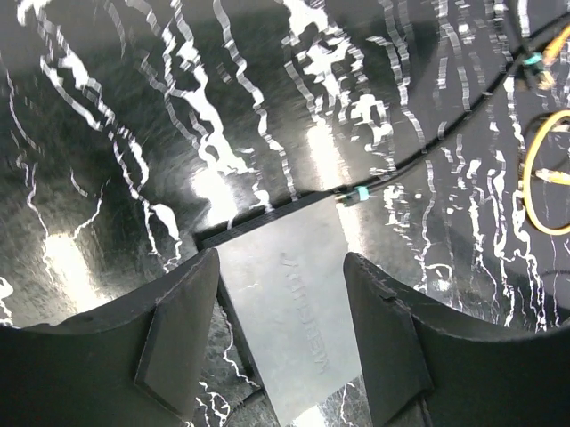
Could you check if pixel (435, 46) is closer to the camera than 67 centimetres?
Yep
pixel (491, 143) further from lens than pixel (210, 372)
Yep
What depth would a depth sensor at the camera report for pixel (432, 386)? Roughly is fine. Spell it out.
Seven centimetres
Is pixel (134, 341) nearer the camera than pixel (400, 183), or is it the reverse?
Pixel (134, 341)
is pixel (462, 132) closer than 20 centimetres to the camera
Nope
